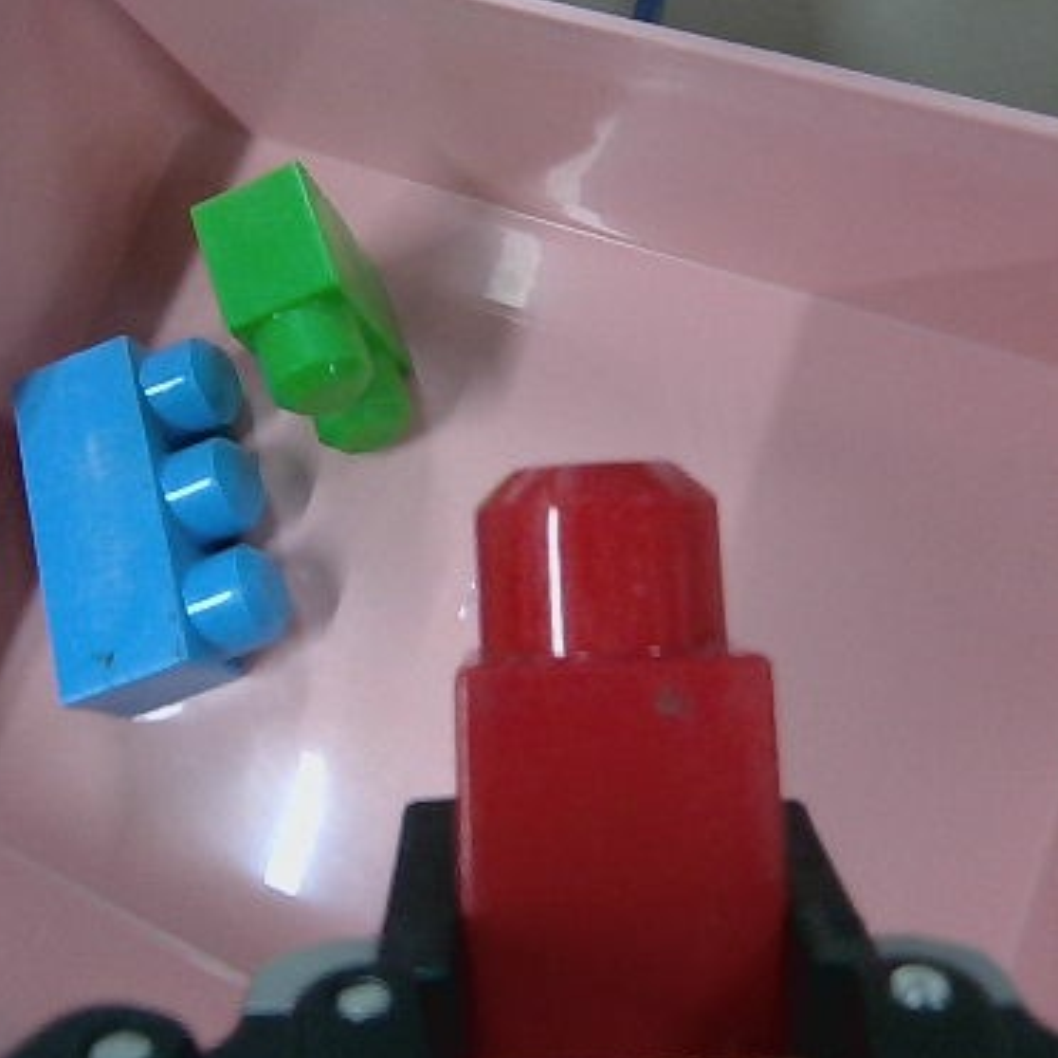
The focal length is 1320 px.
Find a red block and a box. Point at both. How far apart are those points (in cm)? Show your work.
Red block: at (618, 755), depth ~ 12.9 cm
Box: at (991, 365), depth ~ 34.2 cm
Gap across the image ~ 12.3 cm
Depth gap = 34.2 - 12.9 = 21.3 cm
Total distance = sqrt(gap across the image**2 + depth gap**2) = sqrt(12.3**2 + 21.3**2) = 24.6 cm
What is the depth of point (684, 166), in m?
0.32
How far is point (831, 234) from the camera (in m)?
0.32
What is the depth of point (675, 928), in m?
0.13
